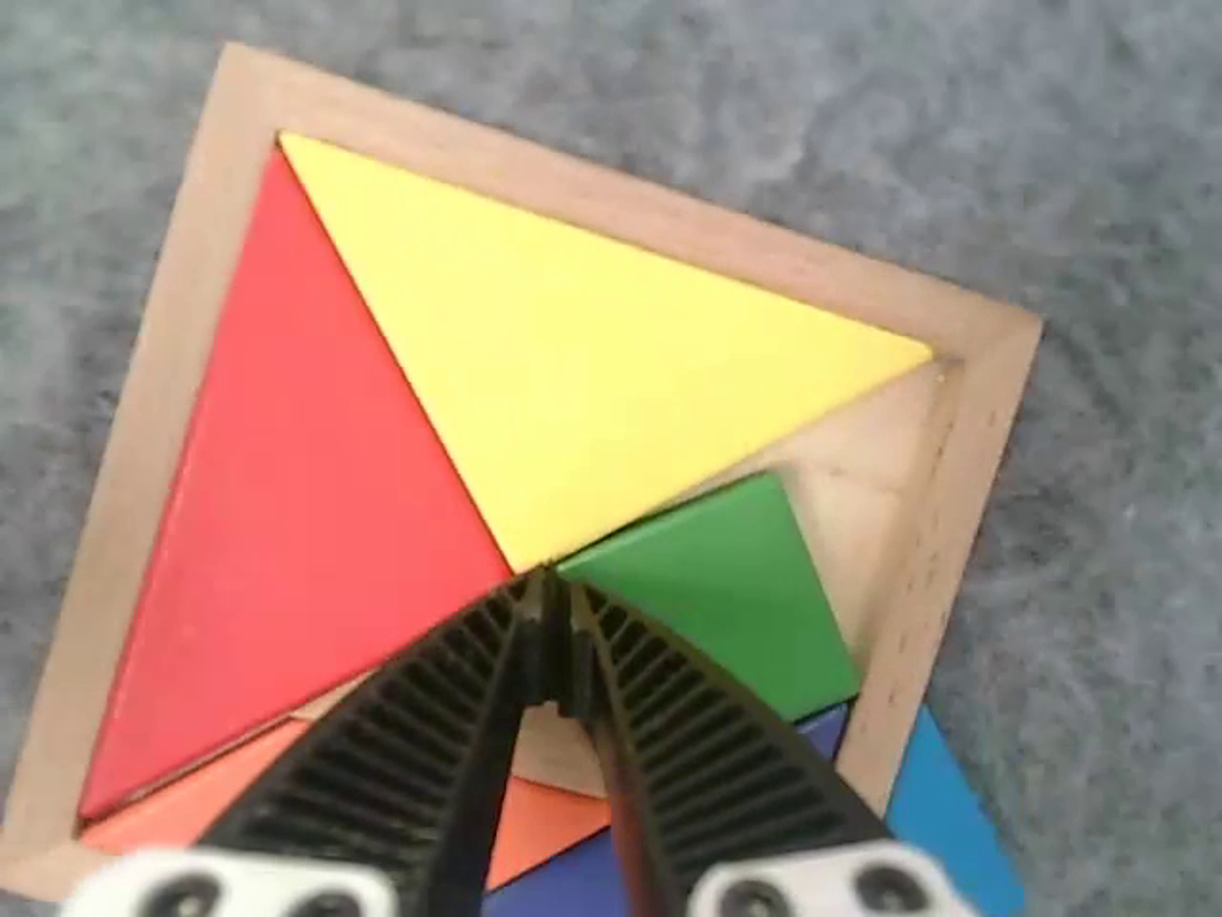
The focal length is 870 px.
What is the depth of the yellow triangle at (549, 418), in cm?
12.7
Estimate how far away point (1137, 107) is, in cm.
13.4
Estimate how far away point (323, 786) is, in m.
0.086
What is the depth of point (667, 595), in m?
0.127
